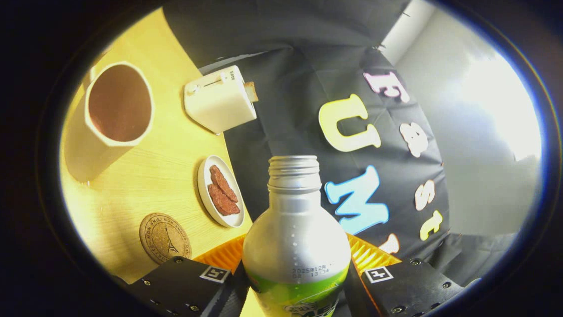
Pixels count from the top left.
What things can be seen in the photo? There is a silver bottle in a gripper, a white toaster, a large white cup, a white dish with reddish-brown slices, a round coaster and colourful letters on a dark backdrop.
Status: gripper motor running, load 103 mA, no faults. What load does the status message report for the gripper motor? The gripper motor load is 103 mA.
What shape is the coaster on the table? The coaster is round.
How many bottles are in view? One bottle.
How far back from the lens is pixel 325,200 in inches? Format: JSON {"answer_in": 26}
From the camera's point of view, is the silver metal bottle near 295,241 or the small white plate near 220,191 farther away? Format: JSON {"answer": "small white plate"}
